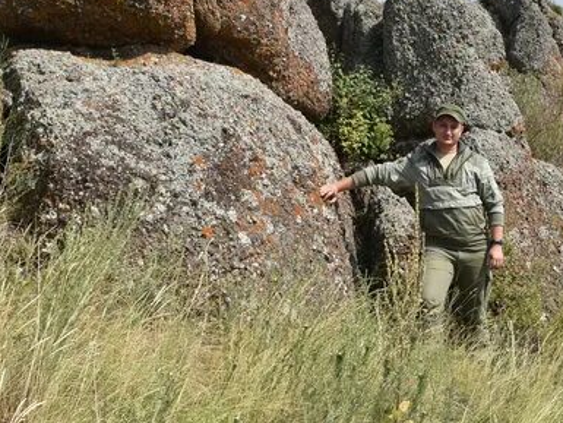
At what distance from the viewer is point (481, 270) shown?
297 inches

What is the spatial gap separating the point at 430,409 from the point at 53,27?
503 cm

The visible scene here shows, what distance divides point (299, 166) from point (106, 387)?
3.77 m

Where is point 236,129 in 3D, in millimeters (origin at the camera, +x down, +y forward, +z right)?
(-650, 7187, -340)

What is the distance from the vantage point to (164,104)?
23.3ft

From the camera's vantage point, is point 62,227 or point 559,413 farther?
point 62,227

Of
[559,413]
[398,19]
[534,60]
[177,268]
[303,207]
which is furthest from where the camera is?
[534,60]

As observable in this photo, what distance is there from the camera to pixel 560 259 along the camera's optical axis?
27.6 feet

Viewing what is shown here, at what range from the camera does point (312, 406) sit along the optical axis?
4.34m

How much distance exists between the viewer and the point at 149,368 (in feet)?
14.0

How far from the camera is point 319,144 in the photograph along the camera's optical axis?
26.6 feet

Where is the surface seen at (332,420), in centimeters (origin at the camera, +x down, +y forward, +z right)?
(95, 408, 24)

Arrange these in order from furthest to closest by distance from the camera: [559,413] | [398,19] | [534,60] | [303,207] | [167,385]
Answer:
[534,60]
[398,19]
[303,207]
[559,413]
[167,385]

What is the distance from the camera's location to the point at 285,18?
29.0ft

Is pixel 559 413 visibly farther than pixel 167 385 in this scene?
Yes

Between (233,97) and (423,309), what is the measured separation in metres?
2.35

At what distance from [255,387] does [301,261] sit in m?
2.53

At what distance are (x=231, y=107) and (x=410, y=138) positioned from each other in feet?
9.76

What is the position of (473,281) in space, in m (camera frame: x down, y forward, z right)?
(0.61, 7.54, 1.65)

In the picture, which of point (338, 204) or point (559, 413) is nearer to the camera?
point (559, 413)

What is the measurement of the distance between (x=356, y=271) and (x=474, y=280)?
1025mm

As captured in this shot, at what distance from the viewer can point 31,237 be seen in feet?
20.9

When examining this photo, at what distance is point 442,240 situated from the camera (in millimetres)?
7516
